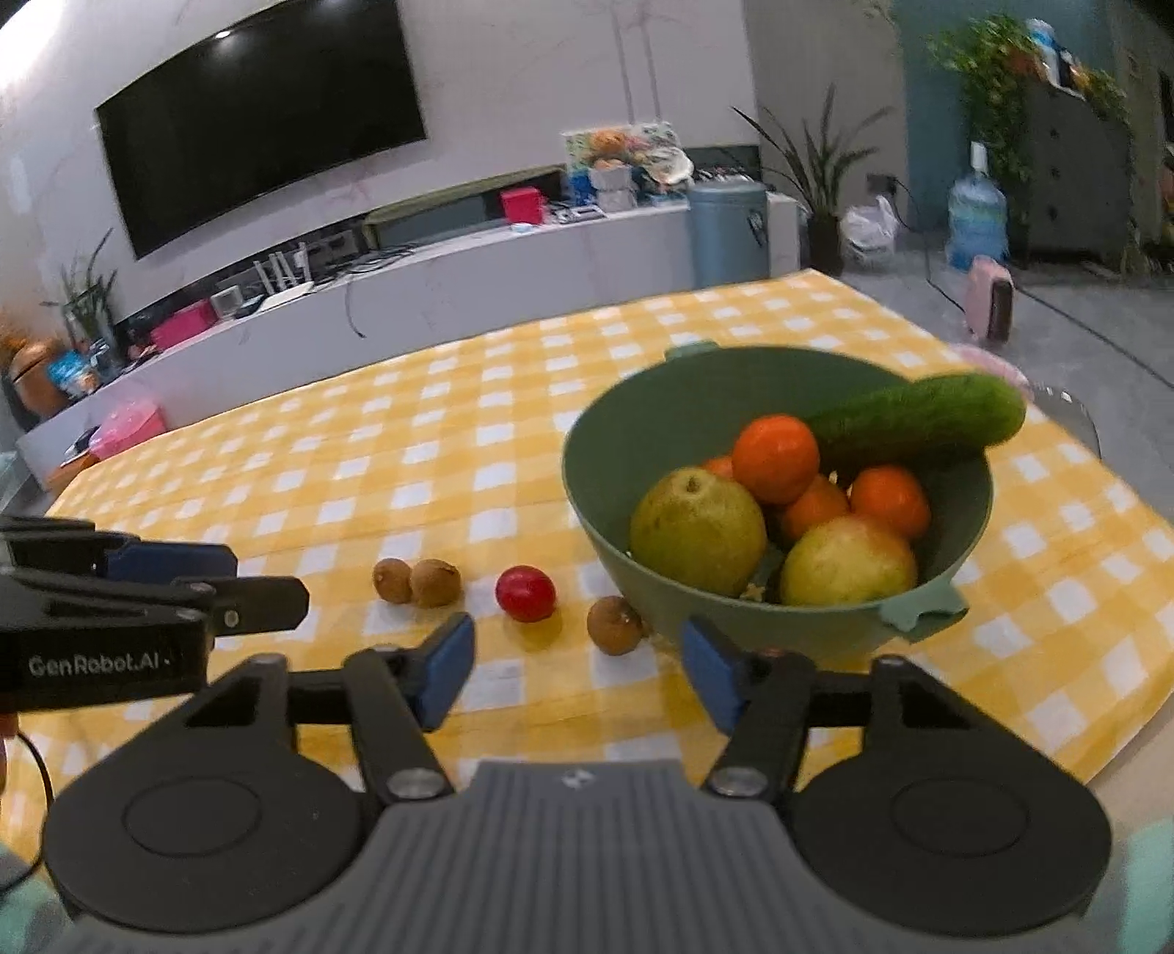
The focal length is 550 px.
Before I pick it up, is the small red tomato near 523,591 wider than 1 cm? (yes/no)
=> yes
